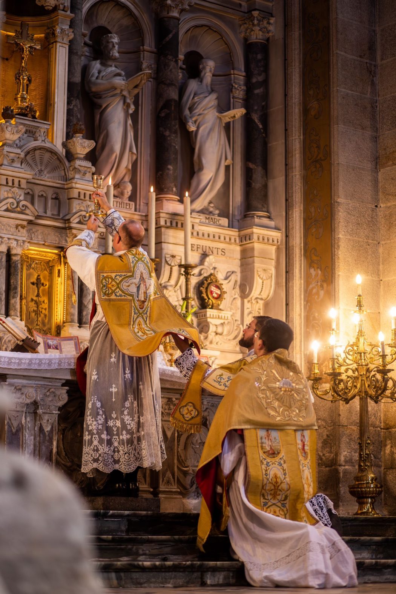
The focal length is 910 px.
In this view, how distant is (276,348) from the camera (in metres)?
5.23

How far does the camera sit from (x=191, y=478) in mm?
6551

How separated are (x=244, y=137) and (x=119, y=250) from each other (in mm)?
4843

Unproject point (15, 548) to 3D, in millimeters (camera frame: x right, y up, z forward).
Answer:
(-186, -256, 925)

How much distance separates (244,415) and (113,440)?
2.90ft

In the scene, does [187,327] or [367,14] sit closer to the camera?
[187,327]

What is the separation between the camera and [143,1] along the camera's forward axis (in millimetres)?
9773

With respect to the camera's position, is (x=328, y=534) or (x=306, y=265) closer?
(x=328, y=534)

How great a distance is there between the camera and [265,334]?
5215mm

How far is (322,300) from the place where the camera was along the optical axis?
31.2 feet

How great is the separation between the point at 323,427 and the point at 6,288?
3.52 metres

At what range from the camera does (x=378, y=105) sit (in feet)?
32.6

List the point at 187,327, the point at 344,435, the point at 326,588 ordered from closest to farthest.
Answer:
the point at 326,588, the point at 187,327, the point at 344,435

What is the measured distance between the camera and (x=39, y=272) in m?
8.50

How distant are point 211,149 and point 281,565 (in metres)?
6.09

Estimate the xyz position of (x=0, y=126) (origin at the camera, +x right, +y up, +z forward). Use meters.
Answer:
(-1.72, 1.47, 7.88)

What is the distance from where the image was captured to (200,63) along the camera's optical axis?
994cm

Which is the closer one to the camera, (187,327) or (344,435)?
(187,327)

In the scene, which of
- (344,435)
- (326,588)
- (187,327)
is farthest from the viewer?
(344,435)

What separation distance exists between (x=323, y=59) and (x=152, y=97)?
1.90 m

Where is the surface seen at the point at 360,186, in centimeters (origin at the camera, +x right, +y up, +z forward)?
(173, 117, 963)

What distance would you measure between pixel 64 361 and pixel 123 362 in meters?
0.50

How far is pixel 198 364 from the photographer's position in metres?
5.29
